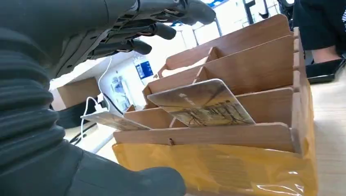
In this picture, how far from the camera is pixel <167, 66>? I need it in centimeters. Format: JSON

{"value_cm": 34.4}

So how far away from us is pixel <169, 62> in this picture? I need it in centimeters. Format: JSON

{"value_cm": 34.2}

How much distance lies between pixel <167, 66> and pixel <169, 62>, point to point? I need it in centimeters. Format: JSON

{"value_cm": 0.8}

